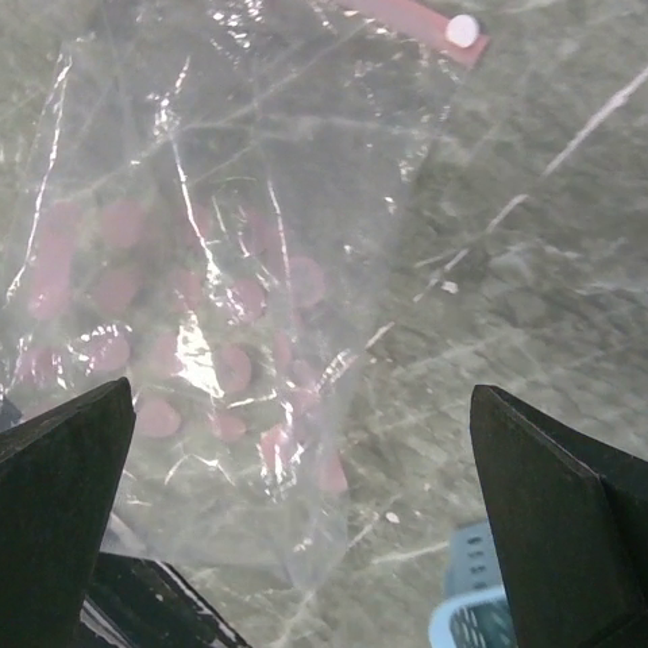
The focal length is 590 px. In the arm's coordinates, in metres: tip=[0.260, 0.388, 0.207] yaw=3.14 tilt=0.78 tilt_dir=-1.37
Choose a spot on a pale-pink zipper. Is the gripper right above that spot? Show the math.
Pale-pink zipper: pixel (415, 27)
Where the gripper would land: (380, 316)
Gap right in the picture ≈ 0.018 m
Gap up in the picture ≈ 0.155 m
Picture right, in the arm's axes = (cos(yaw), sin(yaw)) = (cos(3.14), sin(3.14)) = (-1.000, 0.002)
Picture up, in the arm's axes = (-sin(yaw), cos(yaw)) = (-0.002, -1.000)
Move = gap right × picture right + gap up × picture up = 0.018 × (-1.000, 0.002) + 0.155 × (-0.002, -1.000) = (-0.018, -0.155) m
Target = tip + move = (0.260, 0.388) + (-0.018, -0.155) = (0.242, 0.233) m
Length of the move = √((-0.018)² + (-0.155)²) = 0.156 m
Lined up (within 0.02 m)? 0.156 ≥ 0.02, so no
